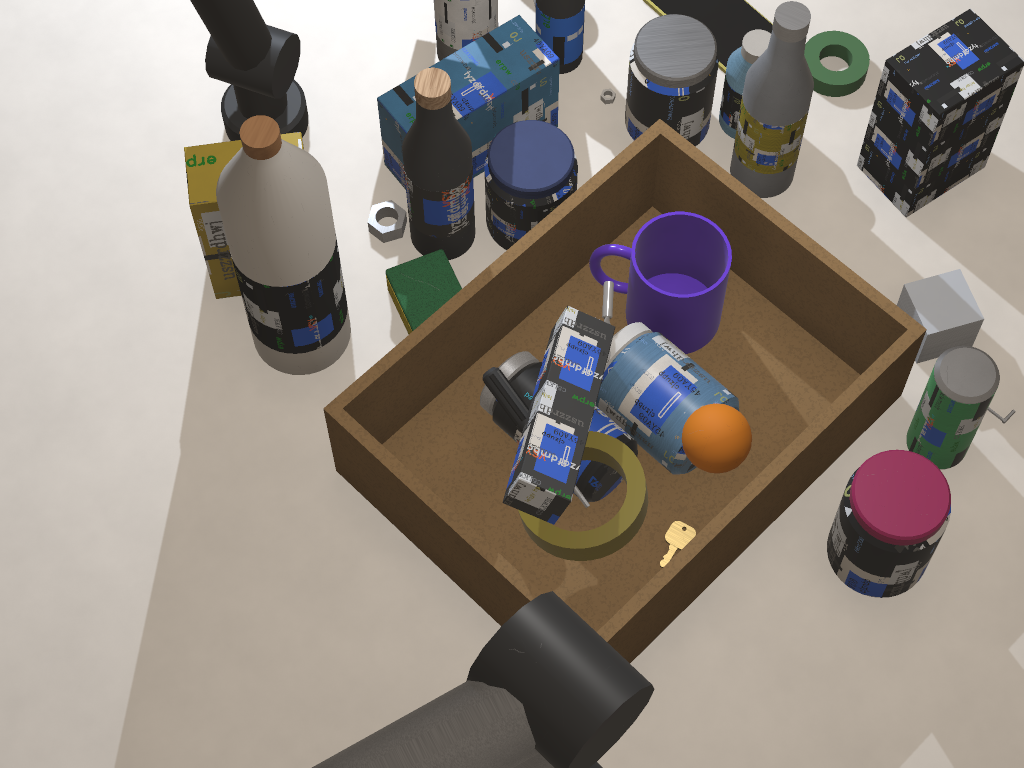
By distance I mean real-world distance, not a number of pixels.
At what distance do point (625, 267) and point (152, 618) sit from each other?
0.525 m

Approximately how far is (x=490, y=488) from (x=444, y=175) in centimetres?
27.0

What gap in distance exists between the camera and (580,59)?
1.846 meters

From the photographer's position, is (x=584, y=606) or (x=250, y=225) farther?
(x=584, y=606)

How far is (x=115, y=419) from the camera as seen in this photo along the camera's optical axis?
1676 millimetres

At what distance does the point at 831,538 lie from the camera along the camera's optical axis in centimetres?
158.6

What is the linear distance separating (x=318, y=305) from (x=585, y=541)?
30.5cm

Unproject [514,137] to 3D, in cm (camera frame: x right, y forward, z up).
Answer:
(0.2, 168.0, 21.7)

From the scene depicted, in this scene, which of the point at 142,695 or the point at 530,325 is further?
the point at 530,325

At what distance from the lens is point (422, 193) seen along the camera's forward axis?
165.5 centimetres

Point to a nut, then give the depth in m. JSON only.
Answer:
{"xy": [384, 212], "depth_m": 1.764}

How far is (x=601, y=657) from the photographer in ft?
3.806

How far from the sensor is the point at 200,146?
5.312 ft

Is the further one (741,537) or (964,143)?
(964,143)

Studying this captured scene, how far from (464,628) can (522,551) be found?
8.3 centimetres

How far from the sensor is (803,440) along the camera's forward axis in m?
1.531

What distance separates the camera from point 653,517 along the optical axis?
1.628m

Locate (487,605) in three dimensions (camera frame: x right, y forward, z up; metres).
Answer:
(-0.020, 1.574, -0.182)
